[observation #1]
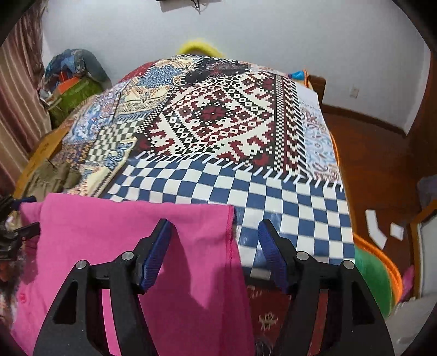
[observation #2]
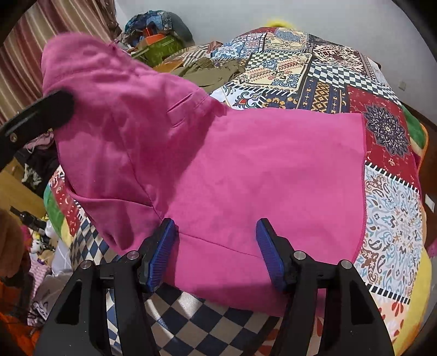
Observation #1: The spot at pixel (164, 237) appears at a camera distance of 4.1 inches.
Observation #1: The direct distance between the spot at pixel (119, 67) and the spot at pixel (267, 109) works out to 62.1 inches.
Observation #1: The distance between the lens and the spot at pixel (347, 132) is 38.5 inches.
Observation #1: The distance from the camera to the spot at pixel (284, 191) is 6.3 inches.
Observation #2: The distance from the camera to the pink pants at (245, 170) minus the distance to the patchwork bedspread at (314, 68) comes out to -4.5 inches.
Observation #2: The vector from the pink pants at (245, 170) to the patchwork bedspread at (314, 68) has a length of 12.9 inches.
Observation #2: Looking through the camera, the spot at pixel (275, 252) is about 3.1 inches away.
